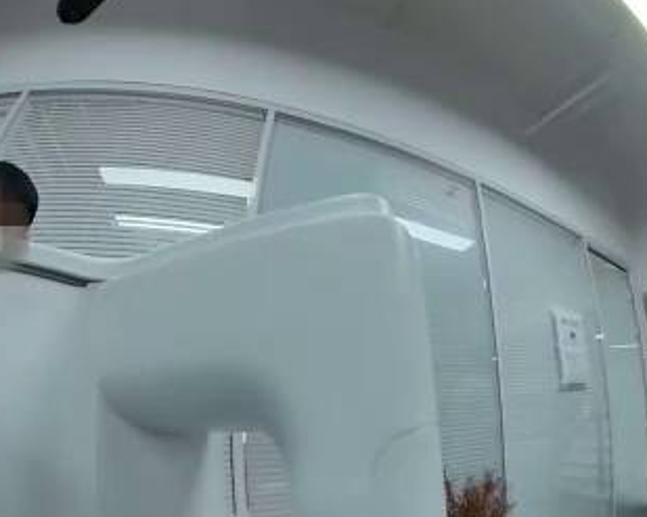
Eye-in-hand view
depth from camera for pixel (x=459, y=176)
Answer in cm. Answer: Roughly 162.2 cm.
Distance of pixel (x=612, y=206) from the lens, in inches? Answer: Roughly 92.6 in.
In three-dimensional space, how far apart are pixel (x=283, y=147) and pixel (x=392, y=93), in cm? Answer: Roughly 81.5 cm.
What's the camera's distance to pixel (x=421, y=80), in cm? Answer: Roughly 192.7 cm.
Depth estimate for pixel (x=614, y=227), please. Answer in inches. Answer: Roughly 86.7 in.
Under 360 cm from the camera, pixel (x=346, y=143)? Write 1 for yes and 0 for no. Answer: 1
